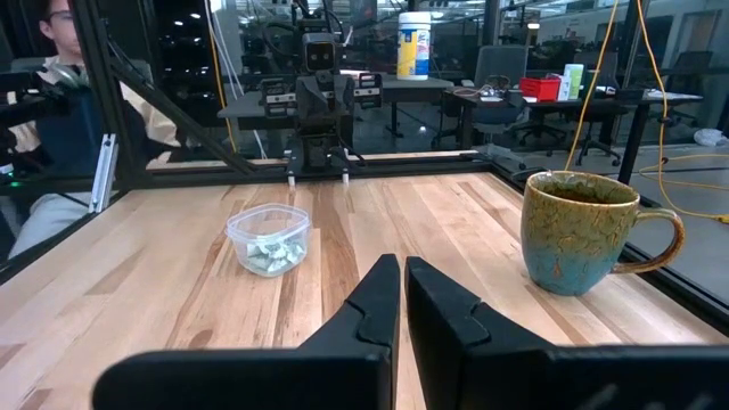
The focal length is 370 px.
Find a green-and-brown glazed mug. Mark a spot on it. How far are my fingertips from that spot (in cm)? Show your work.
Where the fingertips would meet: pixel (407, 269), depth ≈ 10.9 cm
Green-and-brown glazed mug: pixel (581, 216), depth ≈ 33.9 cm
Forward = object depth - fingertip depth = 33.9 - 10.9 = 23.0 cm
Right of the fingertips ≈ 18.3 cm
Down from the fingertips ≈ -0.9 cm
Straight-line distance = √(forward² + right² + down²) = √(23.0² + 18.3² + (-0.9)²) = 29.4 cm
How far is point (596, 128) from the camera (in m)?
3.546
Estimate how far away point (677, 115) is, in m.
3.965
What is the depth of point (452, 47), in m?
3.169
